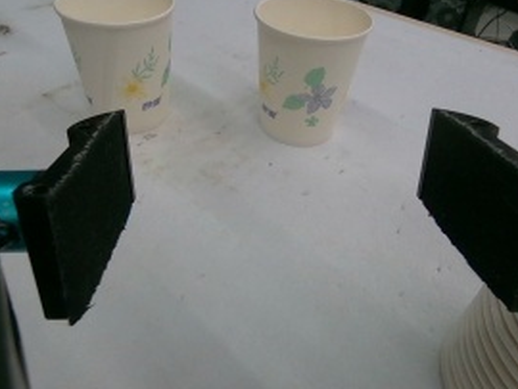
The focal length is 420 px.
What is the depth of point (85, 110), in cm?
30.0
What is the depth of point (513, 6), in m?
2.539
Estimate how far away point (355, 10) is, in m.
0.263
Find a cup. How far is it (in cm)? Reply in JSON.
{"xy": [116, 14], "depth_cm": 28.1}
